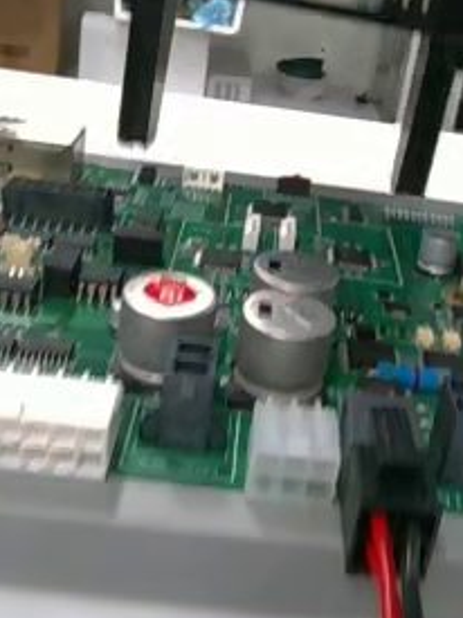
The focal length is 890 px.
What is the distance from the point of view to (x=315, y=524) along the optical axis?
0.456ft

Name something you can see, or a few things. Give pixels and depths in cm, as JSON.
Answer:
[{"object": "plug", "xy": [389, 479], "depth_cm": 13.1}]

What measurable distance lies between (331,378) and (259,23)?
2.824m

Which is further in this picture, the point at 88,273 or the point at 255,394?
the point at 88,273

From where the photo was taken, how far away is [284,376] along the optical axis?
164 mm

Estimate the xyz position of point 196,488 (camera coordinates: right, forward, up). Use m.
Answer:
(-0.005, 0.144, -0.028)

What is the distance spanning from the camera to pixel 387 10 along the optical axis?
257 millimetres

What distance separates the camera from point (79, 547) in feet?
0.461

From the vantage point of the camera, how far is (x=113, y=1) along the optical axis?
2703mm

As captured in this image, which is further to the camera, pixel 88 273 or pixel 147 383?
pixel 88 273

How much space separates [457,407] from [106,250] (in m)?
0.111

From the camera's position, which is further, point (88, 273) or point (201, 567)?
point (88, 273)

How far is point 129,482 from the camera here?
144 mm

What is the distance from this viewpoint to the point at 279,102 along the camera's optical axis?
2796 millimetres

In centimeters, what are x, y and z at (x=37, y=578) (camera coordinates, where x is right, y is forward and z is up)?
(-3.0, 14.5, -4.2)

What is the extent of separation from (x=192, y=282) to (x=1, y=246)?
0.208ft

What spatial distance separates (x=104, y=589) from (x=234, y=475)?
0.027 m

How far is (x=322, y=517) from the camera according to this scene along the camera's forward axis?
140mm
